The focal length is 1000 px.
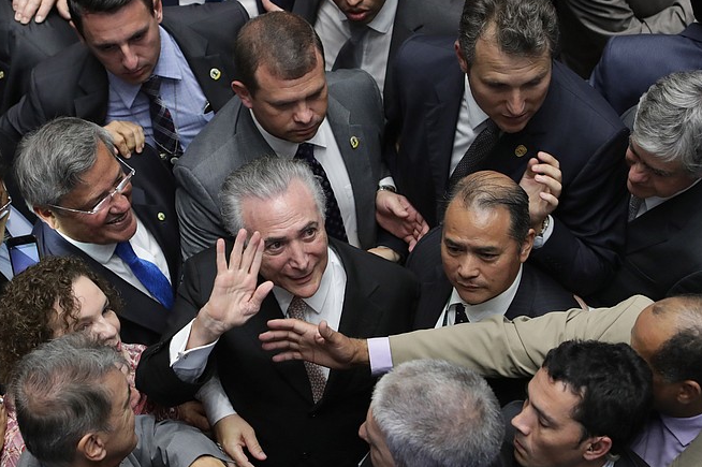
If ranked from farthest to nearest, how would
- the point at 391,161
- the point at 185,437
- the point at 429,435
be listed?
the point at 391,161
the point at 185,437
the point at 429,435

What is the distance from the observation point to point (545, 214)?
3488 millimetres

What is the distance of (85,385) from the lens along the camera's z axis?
284cm

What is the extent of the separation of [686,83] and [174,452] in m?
2.11

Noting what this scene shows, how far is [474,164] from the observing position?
3.85 m

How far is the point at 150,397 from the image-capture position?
3.32 meters

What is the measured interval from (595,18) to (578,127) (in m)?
1.20

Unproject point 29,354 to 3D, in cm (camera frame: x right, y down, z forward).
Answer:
(-94, 36, 291)

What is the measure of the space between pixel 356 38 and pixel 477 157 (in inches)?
36.9

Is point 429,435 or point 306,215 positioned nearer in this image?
point 429,435

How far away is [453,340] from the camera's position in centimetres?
331

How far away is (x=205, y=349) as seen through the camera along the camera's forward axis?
3.18 metres

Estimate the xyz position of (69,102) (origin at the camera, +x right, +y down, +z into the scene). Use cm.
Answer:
(-119, -55, 419)

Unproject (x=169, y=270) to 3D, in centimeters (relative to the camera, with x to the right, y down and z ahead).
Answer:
(-72, 15, 396)

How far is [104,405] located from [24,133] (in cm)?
189

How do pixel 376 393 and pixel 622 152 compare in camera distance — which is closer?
pixel 376 393

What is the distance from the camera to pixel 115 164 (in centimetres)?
372

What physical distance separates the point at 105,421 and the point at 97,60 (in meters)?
1.93

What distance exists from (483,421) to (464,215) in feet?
2.46

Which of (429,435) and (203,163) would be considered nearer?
(429,435)

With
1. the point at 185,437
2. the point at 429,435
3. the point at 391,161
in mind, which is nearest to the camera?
the point at 429,435

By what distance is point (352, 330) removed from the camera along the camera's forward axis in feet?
11.3

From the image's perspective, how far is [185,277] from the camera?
3509 mm
